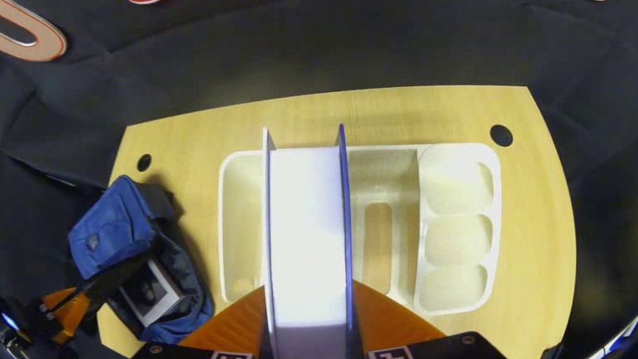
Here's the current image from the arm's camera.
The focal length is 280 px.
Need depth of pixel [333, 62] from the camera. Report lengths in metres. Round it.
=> Around 0.41 metres
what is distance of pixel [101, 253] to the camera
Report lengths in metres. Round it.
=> Around 0.41 metres
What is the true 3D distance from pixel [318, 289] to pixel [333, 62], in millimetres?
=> Around 404 millimetres
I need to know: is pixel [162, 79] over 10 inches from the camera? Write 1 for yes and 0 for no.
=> 1
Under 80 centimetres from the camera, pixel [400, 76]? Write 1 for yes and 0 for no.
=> 1
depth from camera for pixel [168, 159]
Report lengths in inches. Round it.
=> Around 23 inches
